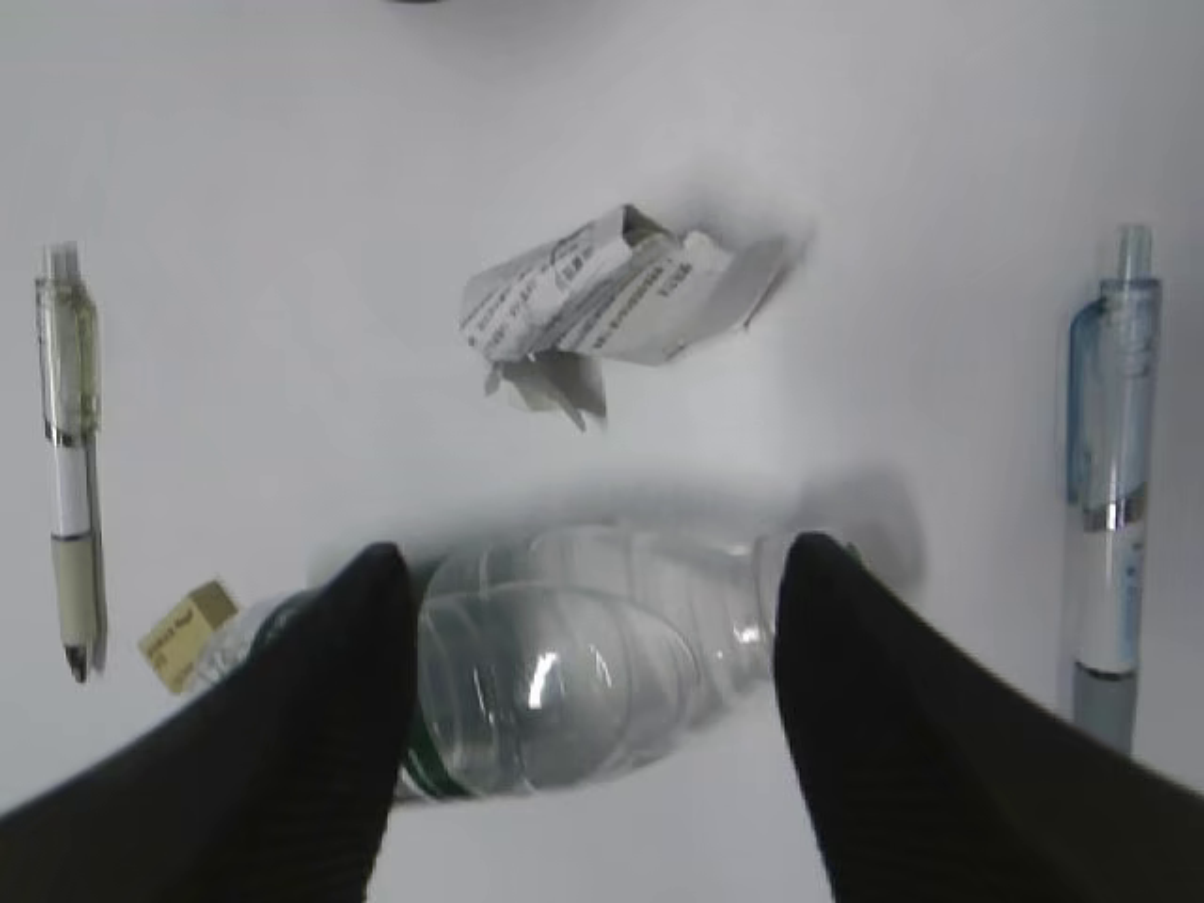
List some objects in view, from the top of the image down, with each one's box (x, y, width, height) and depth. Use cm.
1. crumpled paper: [459, 205, 325, 224], 19.0 cm
2. blue pen: [1067, 226, 96, 526], 18.8 cm
3. clear plastic bottle: [399, 527, 391, 273], 19.9 cm
4. small wooden block: [139, 581, 98, 113], 29.7 cm

